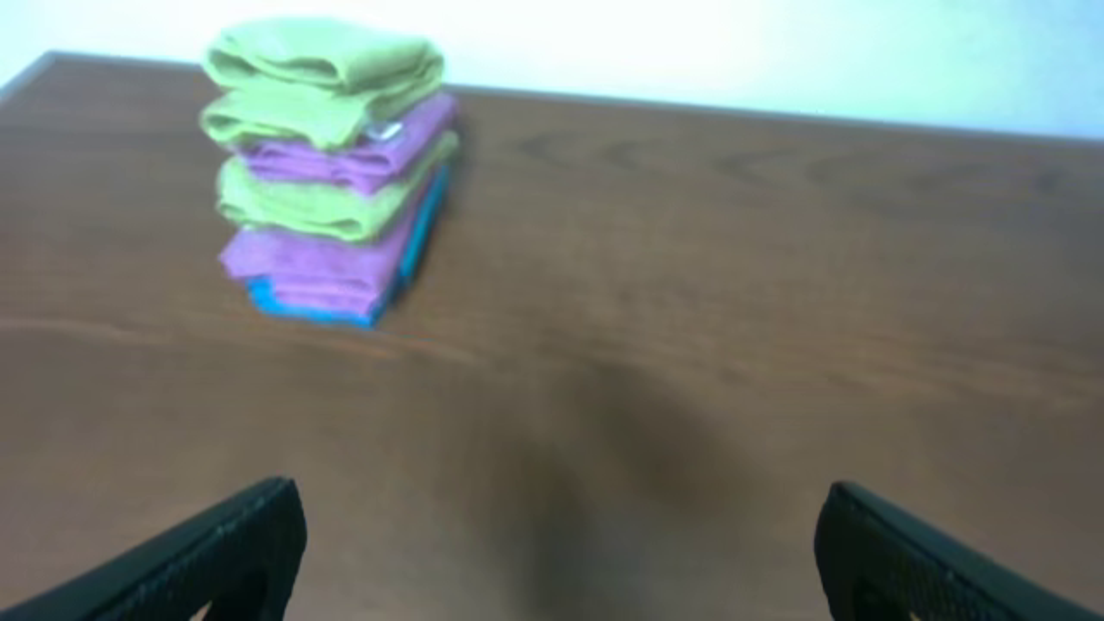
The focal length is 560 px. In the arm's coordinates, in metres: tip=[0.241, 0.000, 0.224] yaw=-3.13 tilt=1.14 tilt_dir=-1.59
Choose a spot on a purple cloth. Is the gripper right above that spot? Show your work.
Purple cloth: at (370, 164)
Spot straight below the gripper: below the picture
Gap right in the picture ~ -0.113 m
Gap up in the picture ~ 0.268 m
Picture right, in the arm's axes = (cos(yaw), sin(yaw)) = (cos(-3.13), sin(-3.13)) = (-1.000, -0.012)
Picture up, in the arm's axes = (-sin(yaw), cos(yaw)) = (0.012, -1.000)
Move = gap right * picture right + gap up * picture up = -0.113 * (-1.000, -0.012) + 0.268 * (0.012, -1.000) = (0.116, -0.267) m
Target = tip + move = (0.241, 0.000) + (0.116, -0.267) = (0.357, -0.267) m
Distance to move = sqrt(0.116**2 + (-0.267)**2) = 0.291 m
Lined up (within 0.02 m)? 0.291 >= 0.02, so no
